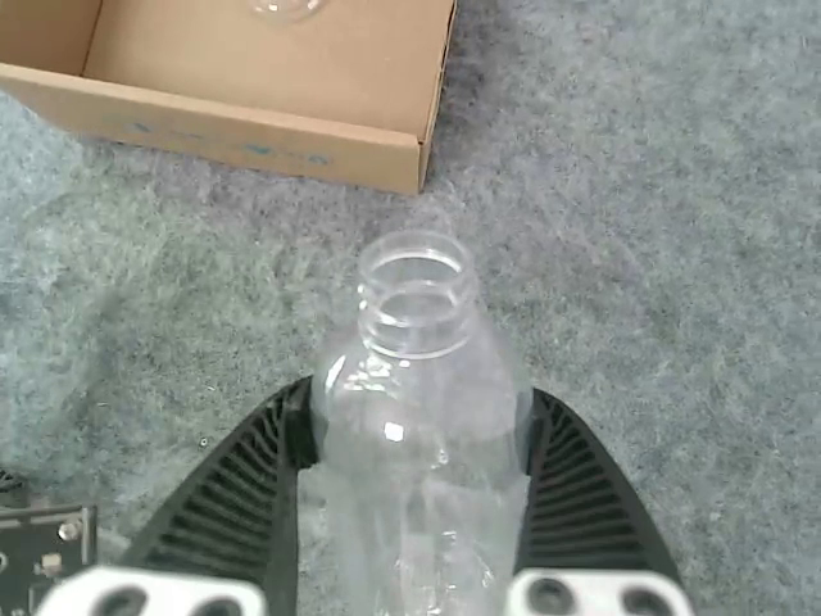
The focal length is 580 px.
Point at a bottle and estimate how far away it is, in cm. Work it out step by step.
Location: (423, 397)
Edge pixels: (314, 423), (527, 423)
Size in pixels = 527 - 314 = 213 px
Actual size ≈ 4.7 cm
Depth = focal length * actual size / size in pixels = 580 * 4.7 / 213 = 12.8 cm
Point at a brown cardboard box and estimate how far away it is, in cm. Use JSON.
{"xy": [329, 96], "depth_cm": 26.1}
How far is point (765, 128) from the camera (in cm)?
26.6
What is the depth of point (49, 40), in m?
0.231
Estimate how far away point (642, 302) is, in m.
0.251
